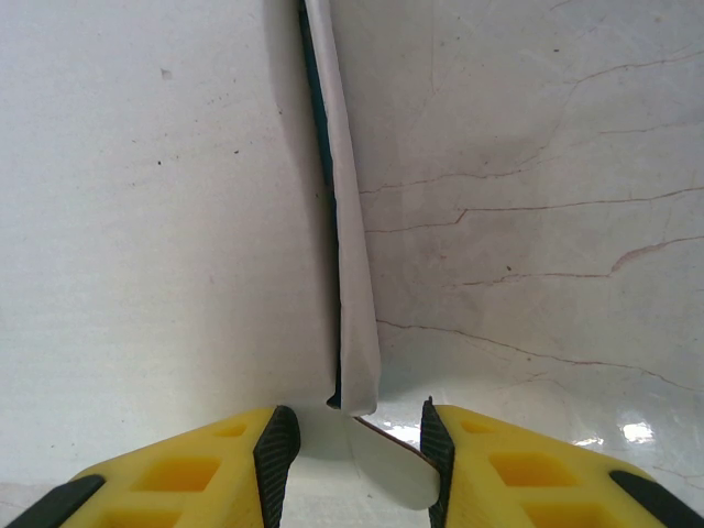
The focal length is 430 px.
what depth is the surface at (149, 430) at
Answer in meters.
I'd estimate 0.133 meters.
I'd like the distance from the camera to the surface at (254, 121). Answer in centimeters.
Estimated at 10.6 centimeters.
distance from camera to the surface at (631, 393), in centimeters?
Depth: 9.7 centimeters.
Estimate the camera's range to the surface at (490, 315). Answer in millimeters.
I'd estimate 103 millimeters.
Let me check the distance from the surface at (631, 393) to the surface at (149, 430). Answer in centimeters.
Roughly 13.3 centimeters.
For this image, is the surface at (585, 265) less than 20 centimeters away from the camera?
Yes.
